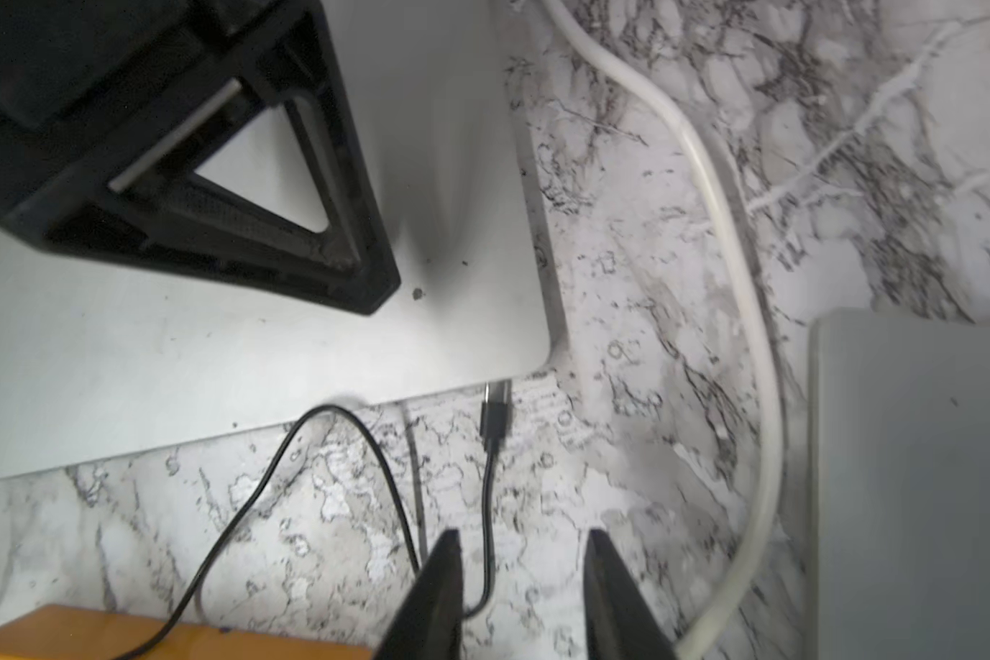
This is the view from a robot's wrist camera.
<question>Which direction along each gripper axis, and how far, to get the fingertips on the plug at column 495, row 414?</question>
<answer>left: 1.2 cm, down: 2.9 cm, forward: 7.7 cm</answer>
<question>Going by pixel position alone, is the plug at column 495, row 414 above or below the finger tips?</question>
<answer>above</answer>
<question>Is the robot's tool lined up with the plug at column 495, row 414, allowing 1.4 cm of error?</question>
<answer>no</answer>
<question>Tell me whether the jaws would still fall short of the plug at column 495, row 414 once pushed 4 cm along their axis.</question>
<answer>yes</answer>
